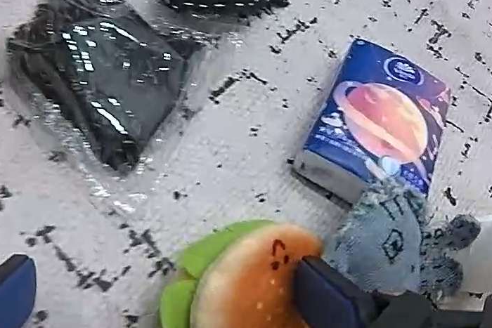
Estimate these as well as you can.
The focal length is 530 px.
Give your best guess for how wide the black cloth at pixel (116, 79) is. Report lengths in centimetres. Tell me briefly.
6.0 centimeters wide.
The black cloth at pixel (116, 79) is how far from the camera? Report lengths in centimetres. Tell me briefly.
Around 17.6 centimeters.
